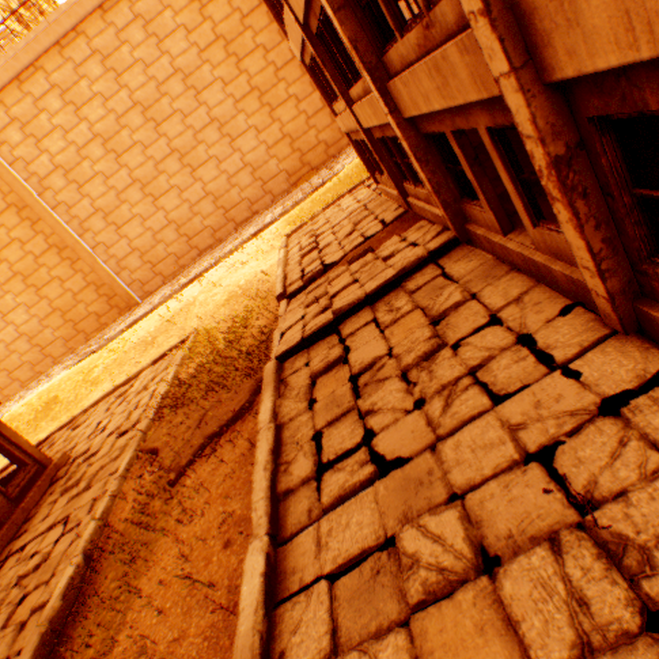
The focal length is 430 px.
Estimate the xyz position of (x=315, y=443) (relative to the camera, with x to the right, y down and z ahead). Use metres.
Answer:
(-0.19, 1.74, 6.65)

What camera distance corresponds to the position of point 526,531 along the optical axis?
3.66 metres

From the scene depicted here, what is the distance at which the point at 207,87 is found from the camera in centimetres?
3387

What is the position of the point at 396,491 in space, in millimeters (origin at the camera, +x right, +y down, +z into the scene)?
(771, 1837, 4907)

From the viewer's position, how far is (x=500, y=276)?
7.13 meters

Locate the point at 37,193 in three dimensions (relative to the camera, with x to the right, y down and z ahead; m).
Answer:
(-23.03, -10.79, 35.95)

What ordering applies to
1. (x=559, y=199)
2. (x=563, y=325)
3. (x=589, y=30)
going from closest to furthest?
(x=589, y=30), (x=559, y=199), (x=563, y=325)

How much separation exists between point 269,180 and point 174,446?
30093 mm

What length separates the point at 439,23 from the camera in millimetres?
4848

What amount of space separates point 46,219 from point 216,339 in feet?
89.7

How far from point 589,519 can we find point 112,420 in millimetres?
18142

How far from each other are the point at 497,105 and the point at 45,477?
17.9 metres

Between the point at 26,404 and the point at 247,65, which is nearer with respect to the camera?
the point at 26,404

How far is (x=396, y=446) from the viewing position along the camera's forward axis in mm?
5558

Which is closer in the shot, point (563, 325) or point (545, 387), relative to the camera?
point (545, 387)

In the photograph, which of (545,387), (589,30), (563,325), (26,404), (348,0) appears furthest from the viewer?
(26,404)

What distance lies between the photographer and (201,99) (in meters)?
34.2

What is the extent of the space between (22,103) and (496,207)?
39456 mm

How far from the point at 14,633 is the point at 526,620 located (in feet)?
33.4

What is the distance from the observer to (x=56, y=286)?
3889 cm

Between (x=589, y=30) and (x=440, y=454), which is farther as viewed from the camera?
(x=440, y=454)

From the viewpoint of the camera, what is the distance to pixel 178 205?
121ft

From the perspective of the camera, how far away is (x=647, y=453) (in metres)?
3.48
